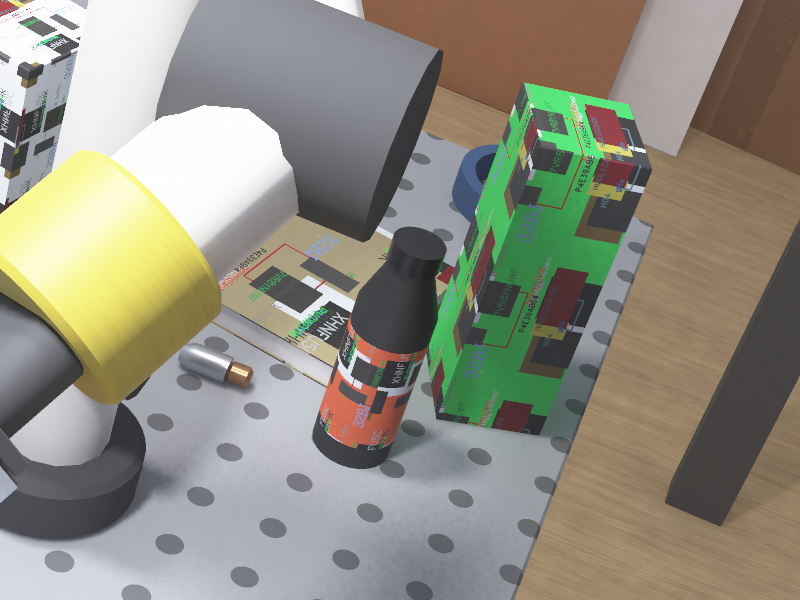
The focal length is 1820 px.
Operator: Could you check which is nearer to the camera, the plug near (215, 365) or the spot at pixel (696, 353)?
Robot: the plug near (215, 365)
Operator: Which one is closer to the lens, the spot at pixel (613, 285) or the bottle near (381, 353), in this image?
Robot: the bottle near (381, 353)
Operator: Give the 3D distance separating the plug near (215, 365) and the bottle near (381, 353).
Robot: 118 mm
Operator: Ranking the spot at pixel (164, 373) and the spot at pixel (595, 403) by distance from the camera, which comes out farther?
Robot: the spot at pixel (595, 403)
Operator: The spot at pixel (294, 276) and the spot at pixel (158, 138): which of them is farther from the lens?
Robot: the spot at pixel (294, 276)
